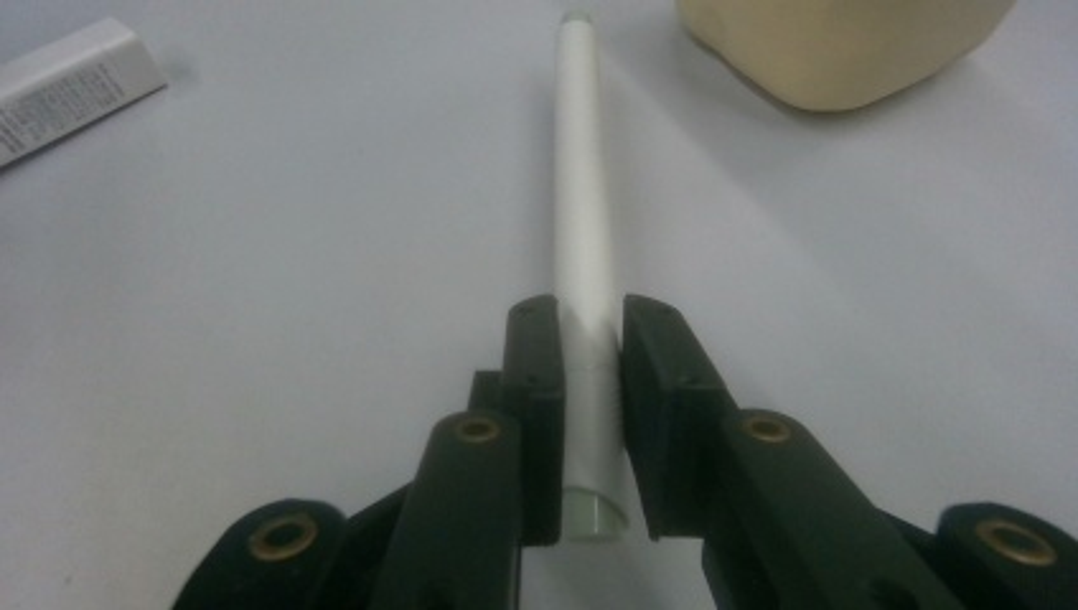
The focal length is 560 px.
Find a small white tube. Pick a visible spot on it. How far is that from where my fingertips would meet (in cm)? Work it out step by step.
Where the fingertips would meet: at (581, 337), depth ≈ 11.2 cm
Small white tube: at (593, 522), depth ≈ 7.7 cm
Ahead = object depth − fingertip depth = 7.7 − 11.2 = -3.5 cm
Right of the fingertips ≈ -0.1 cm
Down from the fingertips ≈ 2.4 cm
Distance = √(ahead² + right² + down²) = √((-3.5)² + (-0.1)² + 2.4²) = 4.2 cm
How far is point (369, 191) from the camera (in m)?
0.167
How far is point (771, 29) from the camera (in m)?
0.158
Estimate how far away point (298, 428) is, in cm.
12.7
